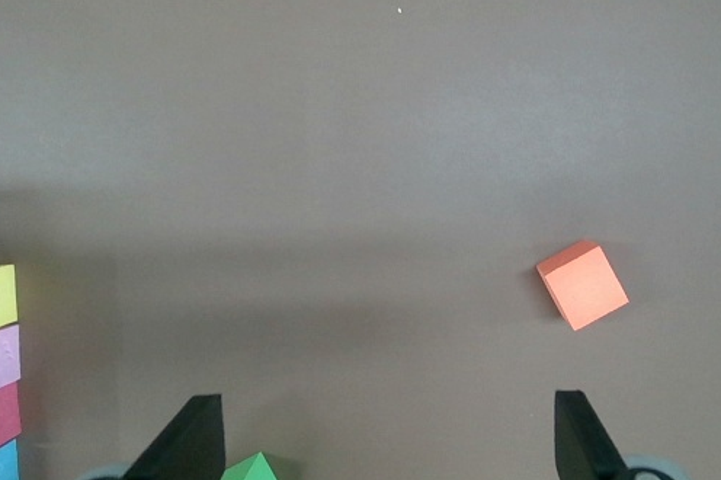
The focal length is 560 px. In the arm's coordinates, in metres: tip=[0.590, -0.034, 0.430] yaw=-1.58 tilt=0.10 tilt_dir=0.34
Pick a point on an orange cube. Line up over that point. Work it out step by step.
Orange cube: at (579, 278)
Going straight down, the gripper lands at: (427, 245)
Offset right in the picture ≈ 0.147 m
Offset up in the picture ≈ -0.028 m
Picture right, in the arm's axes = (cos(yaw), sin(yaw)) = (cos(-1.58), sin(-1.58)) = (-0.009, -1.000)
Picture up, in the arm's axes = (-sin(yaw), cos(yaw)) = (1.000, -0.009)
Move = offset right × picture right + offset up × picture up = 0.147 × (-0.009, -1.000) + (-0.028) × (1.000, -0.009) = (-0.029, -0.147) m
Target = tip + move = (0.590, -0.034) + (-0.029, -0.147) = (0.561, -0.181) m
Length of the move = √((-0.029)² + (-0.147)²) = 0.150 m
Lined up before the move (within 0.02 m)? 0.150 ≥ 0.02, so no
